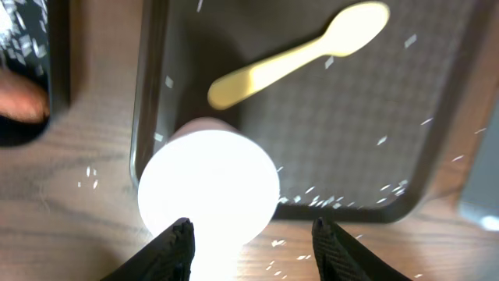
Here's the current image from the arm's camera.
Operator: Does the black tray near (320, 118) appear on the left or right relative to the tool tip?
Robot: right
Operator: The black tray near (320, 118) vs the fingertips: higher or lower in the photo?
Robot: higher
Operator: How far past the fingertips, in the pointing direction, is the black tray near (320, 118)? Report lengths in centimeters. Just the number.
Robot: 15.1
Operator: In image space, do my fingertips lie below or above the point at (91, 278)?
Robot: above
